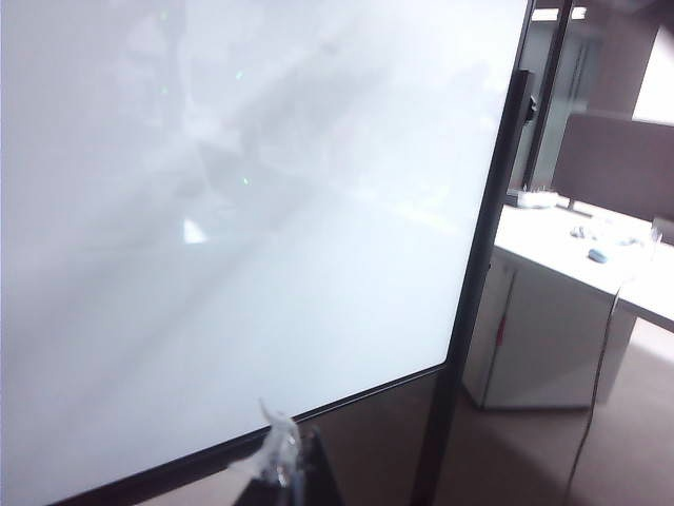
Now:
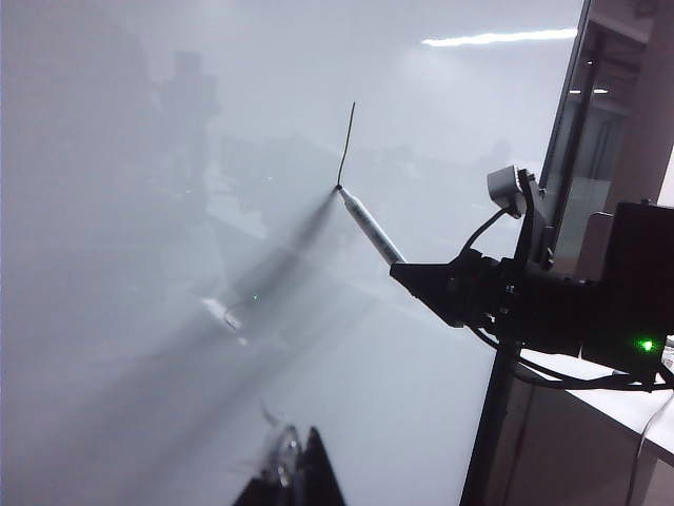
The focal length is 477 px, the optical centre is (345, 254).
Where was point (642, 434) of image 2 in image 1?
[616, 295]
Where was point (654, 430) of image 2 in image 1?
[628, 290]
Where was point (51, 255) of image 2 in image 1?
[44, 26]
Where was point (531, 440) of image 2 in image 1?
[511, 327]
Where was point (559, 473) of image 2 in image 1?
[537, 358]
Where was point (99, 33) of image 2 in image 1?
out of view
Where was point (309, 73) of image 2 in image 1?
out of view
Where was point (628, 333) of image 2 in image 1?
moved
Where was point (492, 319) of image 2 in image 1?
moved
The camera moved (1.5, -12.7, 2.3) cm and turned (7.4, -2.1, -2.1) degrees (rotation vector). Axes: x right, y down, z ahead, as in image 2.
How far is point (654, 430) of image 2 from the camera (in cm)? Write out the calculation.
Match in image 1: (628, 290)
Lens distortion: small
With the camera's turn undone = (628, 290) rotated by (-7.4, 2.1, 2.1) degrees = (655, 366)
Shift in y = 366 - 430 = -64 px
Pixels from centre = 366 - 254 = 112 px
Depth = (focal length * move down - pixels from centre * move ahead) / shift = (477 * (-12.7) - 112 * 2.3) / (-64) = (-6057.9 - 257.6) / (-64) = -6315.5 / (-64) = 98.7 cm
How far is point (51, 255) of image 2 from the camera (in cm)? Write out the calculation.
Match in image 1: (44, 26)
Lens distortion: small
With the camera's turn undone = (44, 26) rotated by (-7.4, 2.1, 2.1) degrees = (89, 92)
Shift in y = 92 - 255 = -163 px
Pixels from centre = 92 - 254 = -162 px
Depth = (focal length * move down - pixels from centre * move ahead) / shift = (477 * (-12.7) - (-162) * 2.3) / (-163) = (-6057.9 - (-372.6)) / (-163) = -5685.3 / (-163) = 34.9 cm
